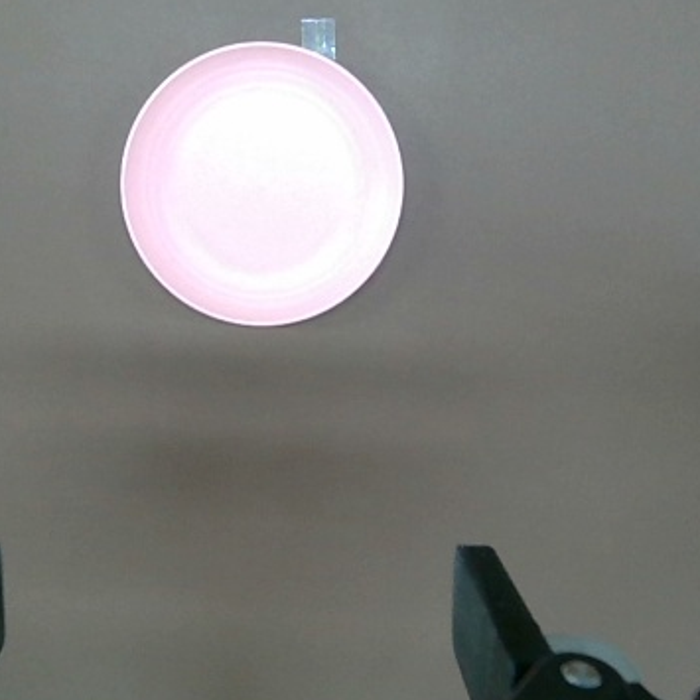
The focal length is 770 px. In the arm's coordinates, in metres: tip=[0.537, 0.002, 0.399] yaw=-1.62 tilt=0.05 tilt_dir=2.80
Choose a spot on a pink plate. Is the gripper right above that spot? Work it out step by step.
Pink plate: pixel (261, 156)
Where the gripper would land: (273, 281)
Error right in the image: about -0.006 m
Error up in the image: about 0.091 m
Image right, in the arm's axes = (cos(yaw), sin(yaw)) = (cos(-1.62), sin(-1.62)) = (-0.049, -0.999)
Image up, in the arm's axes = (-sin(yaw), cos(yaw)) = (0.999, -0.049)
Move = error right * image right + error up * image up = -0.006 * (-0.049, -0.999) + 0.091 * (0.999, -0.049) = (0.091, 0.002) m
Goal = tip + move = (0.537, 0.002) + (0.091, 0.002) = (0.628, 0.004) m
Length of the move = sqrt(0.091^2 + 0.002^2) = 0.091 m
Lined up (within 0.02 m)? 0.091 >= 0.02, so no
